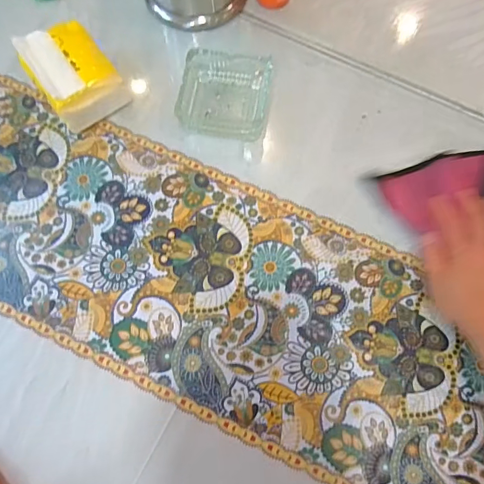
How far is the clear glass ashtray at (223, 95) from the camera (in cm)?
51.0
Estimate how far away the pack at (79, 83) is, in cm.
49.2
